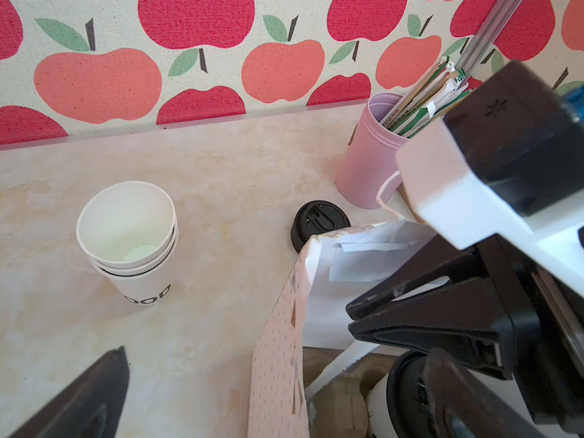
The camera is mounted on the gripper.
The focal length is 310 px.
Looking at this frame, how far are the fingertips from the black lid at column 320, row 217?
37.7 centimetres.
